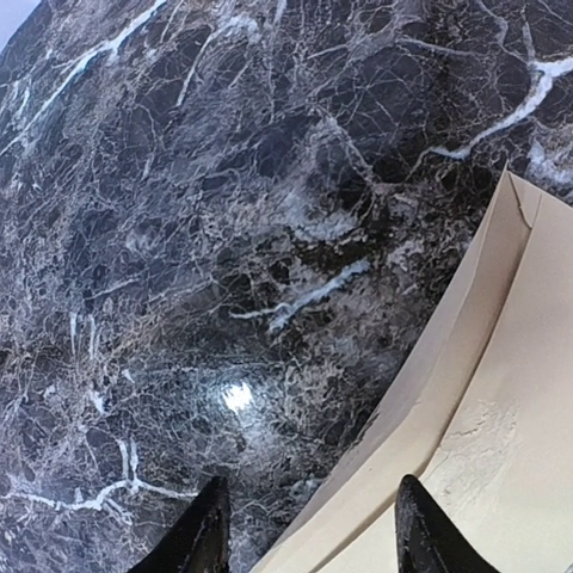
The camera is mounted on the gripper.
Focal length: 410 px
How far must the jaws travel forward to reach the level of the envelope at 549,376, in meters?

0.039

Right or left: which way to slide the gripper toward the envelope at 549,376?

right

